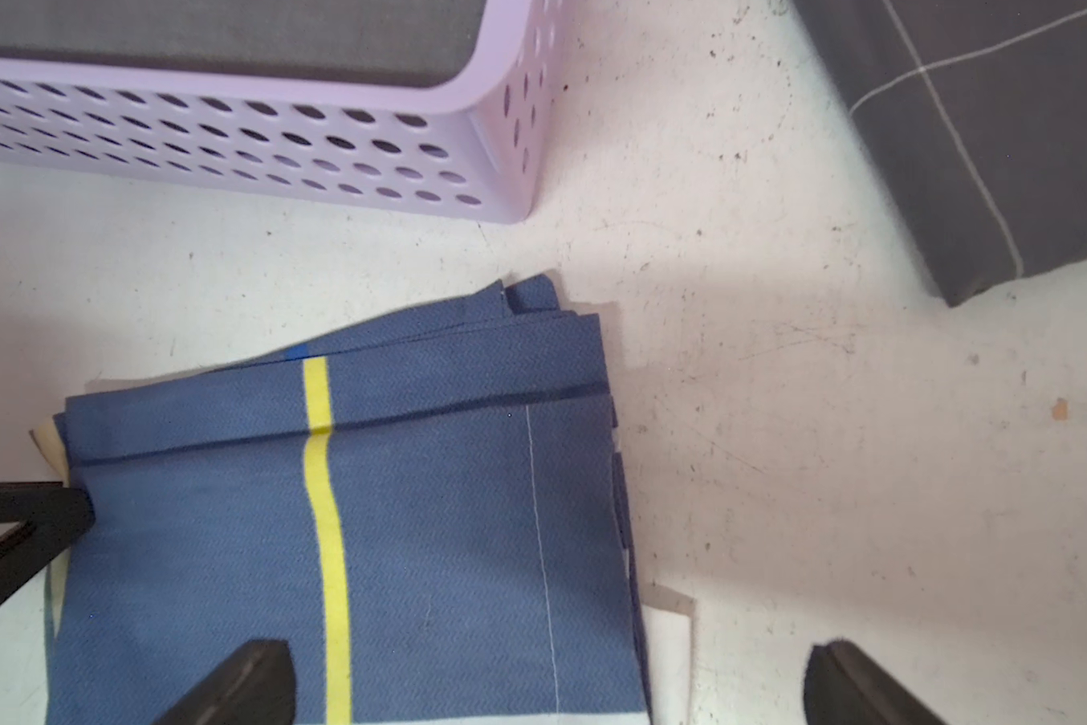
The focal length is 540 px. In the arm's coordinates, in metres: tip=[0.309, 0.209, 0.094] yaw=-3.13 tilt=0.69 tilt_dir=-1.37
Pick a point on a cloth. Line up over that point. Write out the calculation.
Cloth: at (372, 505)
Where the gripper would land: (605, 595)
Gap right in the image ~ -0.082 m
Gap up in the image ~ 0.025 m
Image right, in the arm's axes = (cos(yaw), sin(yaw)) = (cos(-3.13), sin(-3.13)) = (-1.000, -0.012)
Image up, in the arm's axes = (-sin(yaw), cos(yaw)) = (0.012, -1.000)
Move = gap right * image right + gap up * image up = -0.082 * (-1.000, -0.012) + 0.025 * (0.012, -1.000) = (0.082, -0.024) m
Target = tip + move = (0.309, 0.209) + (0.082, -0.024) = (0.391, 0.185) m
Distance to move = sqrt(0.082**2 + (-0.024)**2) = 0.085 m
Lined up to begin with (within 0.02 m)? 0.085 >= 0.02, so no
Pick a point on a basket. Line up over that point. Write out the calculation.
Basket: at (394, 148)
Where the gripper would land: (605, 595)
Gap right in the image ~ -0.057 m
Gap up in the image ~ 0.121 m
Image right, in the arm's axes = (cos(yaw), sin(yaw)) = (cos(-3.13), sin(-3.13)) = (-1.000, -0.012)
Image up, in the arm's axes = (-sin(yaw), cos(yaw)) = (0.012, -1.000)
Move = gap right * image right + gap up * image up = -0.057 * (-1.000, -0.012) + 0.121 * (0.012, -1.000) = (0.058, -0.120) m
Target = tip + move = (0.309, 0.209) + (0.058, -0.120) = (0.367, 0.089) m
Distance to move = sqrt(0.058**2 + (-0.120)**2) = 0.133 m
Lined up to begin with (within 0.02 m)? 0.133 >= 0.02, so no
